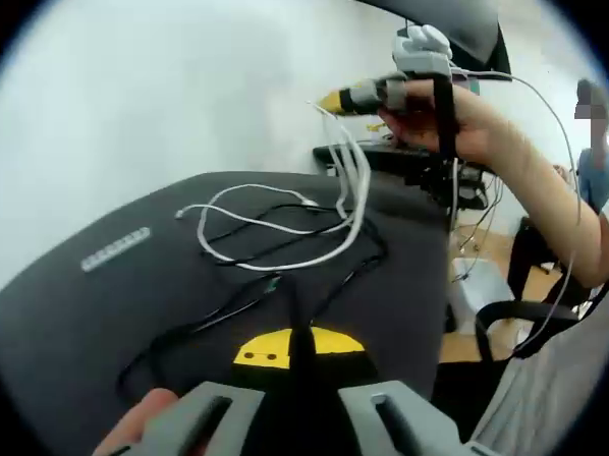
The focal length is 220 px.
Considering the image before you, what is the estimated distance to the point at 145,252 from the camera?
0.710 ft

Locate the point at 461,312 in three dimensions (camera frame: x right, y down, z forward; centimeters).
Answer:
(76.2, 40.2, 77.5)

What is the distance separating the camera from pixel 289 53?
0.813 metres

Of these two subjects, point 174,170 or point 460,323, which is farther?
point 460,323

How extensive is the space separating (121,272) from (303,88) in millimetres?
1140

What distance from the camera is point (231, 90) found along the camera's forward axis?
648 mm

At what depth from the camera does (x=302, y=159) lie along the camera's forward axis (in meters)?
1.111

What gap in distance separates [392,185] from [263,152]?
635 mm

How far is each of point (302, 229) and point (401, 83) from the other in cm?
20.2

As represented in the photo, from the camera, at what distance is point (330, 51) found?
41.96 inches

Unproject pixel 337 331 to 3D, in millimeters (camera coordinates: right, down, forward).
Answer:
(21, 63, 121)

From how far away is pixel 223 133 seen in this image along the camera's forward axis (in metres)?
0.684

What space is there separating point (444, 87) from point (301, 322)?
252 millimetres

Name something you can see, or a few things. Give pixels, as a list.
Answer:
- counter (62, 316)
- white wires (287, 230)
- black wire (239, 308)

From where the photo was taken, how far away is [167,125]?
1.640 feet

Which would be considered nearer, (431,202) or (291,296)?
(291,296)

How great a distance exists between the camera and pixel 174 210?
1.146 ft

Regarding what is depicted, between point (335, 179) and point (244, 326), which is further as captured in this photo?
point (335, 179)
